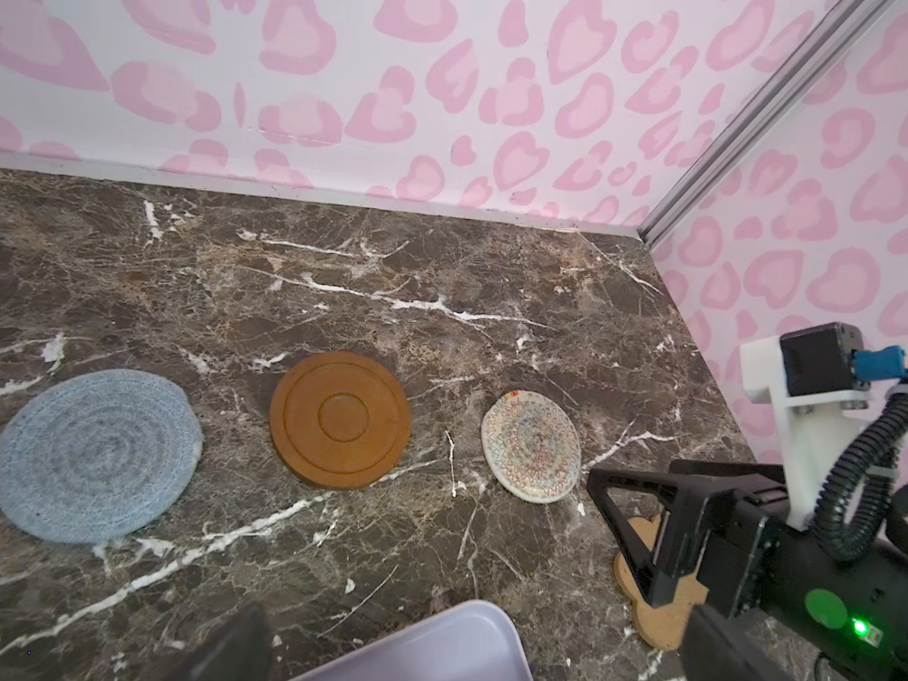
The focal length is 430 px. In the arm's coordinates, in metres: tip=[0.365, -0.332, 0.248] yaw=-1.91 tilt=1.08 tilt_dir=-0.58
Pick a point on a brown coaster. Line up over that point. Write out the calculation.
Brown coaster: at (342, 414)
Where the gripper would land: (318, 660)
Gap right in the picture ≈ -0.012 m, ignoring height (the point only appears right of the landing spot because of the viewpoint)
Gap up in the picture ≈ 0.158 m
Picture right, in the arm's axes = (cos(yaw), sin(yaw)) = (cos(-1.91), sin(-1.91)) = (-0.333, -0.943)
Picture up, in the arm's axes = (-sin(yaw), cos(yaw)) = (0.943, -0.333)
Move = gap right * picture right + gap up * picture up = -0.012 * (-0.333, -0.943) + 0.158 * (0.943, -0.333) = (0.153, -0.041) m
Target = tip + move = (0.365, -0.332) + (0.153, -0.041) = (0.518, -0.373) m
Length of the move = sqrt(0.153^2 + (-0.041)^2) = 0.158 m
Lined up before moving (within 0.02 m)? 0.158 >= 0.02, so no
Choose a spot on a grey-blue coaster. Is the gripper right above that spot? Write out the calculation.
Grey-blue coaster: at (98, 452)
Where the gripper would land: (318, 660)
Gap right in the picture ≈ -0.155 m
Gap up in the picture ≈ 0.105 m
Picture right, in the arm's axes = (cos(yaw), sin(yaw)) = (cos(-1.91), sin(-1.91)) = (-0.333, -0.943)
Picture up, in the arm's axes = (-sin(yaw), cos(yaw)) = (0.943, -0.333)
Move = gap right * picture right + gap up * picture up = -0.155 * (-0.333, -0.943) + 0.105 * (0.943, -0.333) = (0.151, 0.111) m
Target = tip + move = (0.365, -0.332) + (0.151, 0.111) = (0.516, -0.221) m
Length of the move = sqrt(0.151^2 + 0.111^2) = 0.187 m
Lined up (within 0.02 m)? 0.187 >= 0.02, so no
